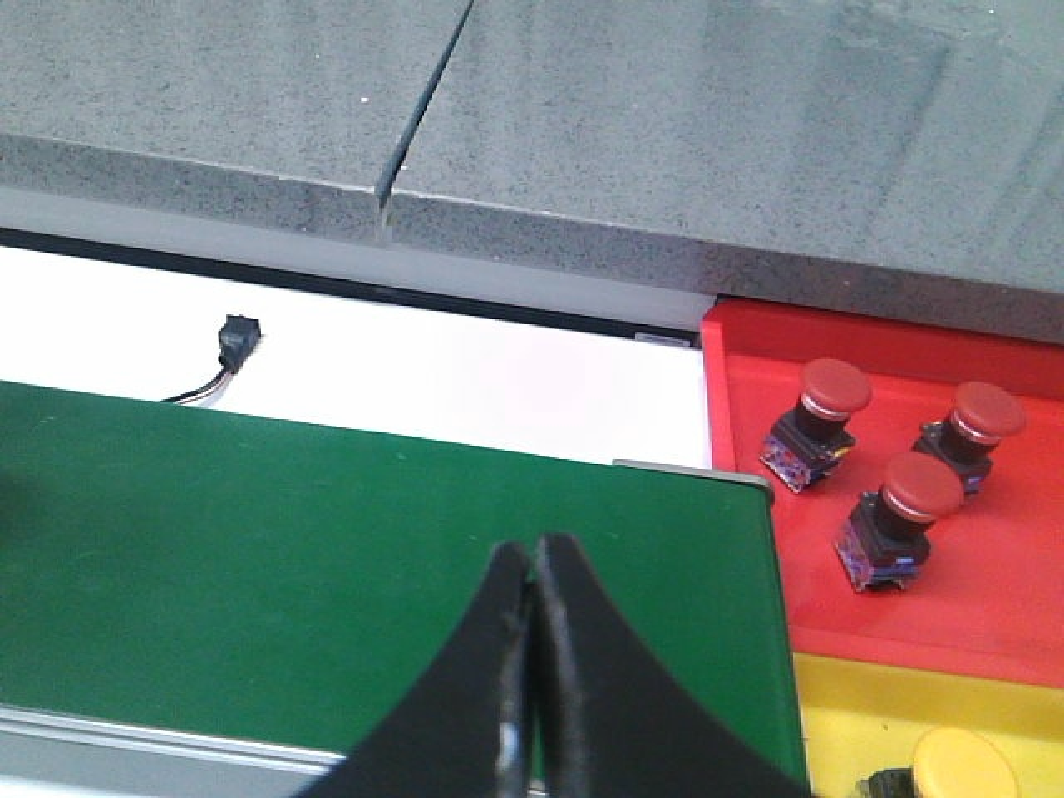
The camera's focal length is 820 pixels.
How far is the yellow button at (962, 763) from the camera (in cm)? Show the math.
Physical size ≈ 3.5 cm
Edges: (913, 763), (1006, 763)
Size in pixels = 1006 − 913 = 93 px
Depth = focal length × physical size / size in pixels = 820 × 3.5 / 93 = 30.9 cm
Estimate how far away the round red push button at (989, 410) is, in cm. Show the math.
Physical size ≈ 3.5 cm
Edges: (955, 410), (1023, 410)
Size in pixels = 1023 − 955 = 68 px
Depth = focal length × physical size / size in pixels = 820 × 3.5 / 68 = 42.2 cm
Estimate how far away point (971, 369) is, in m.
0.548
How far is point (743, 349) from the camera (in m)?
0.558
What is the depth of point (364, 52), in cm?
63.1
